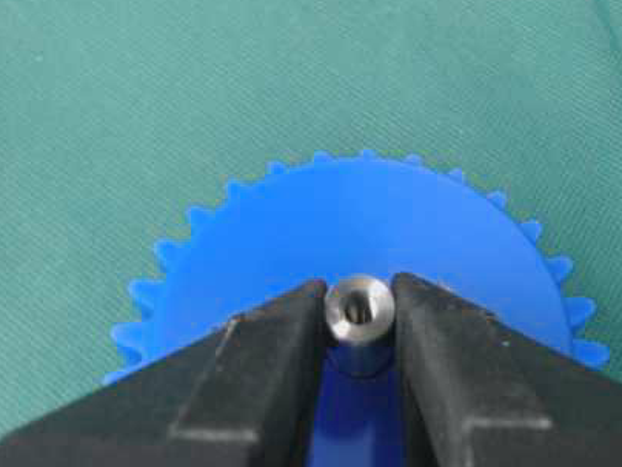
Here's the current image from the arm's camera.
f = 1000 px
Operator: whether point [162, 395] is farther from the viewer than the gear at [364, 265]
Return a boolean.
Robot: false
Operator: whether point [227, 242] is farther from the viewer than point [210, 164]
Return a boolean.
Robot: false
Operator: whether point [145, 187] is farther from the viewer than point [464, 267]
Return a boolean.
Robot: true
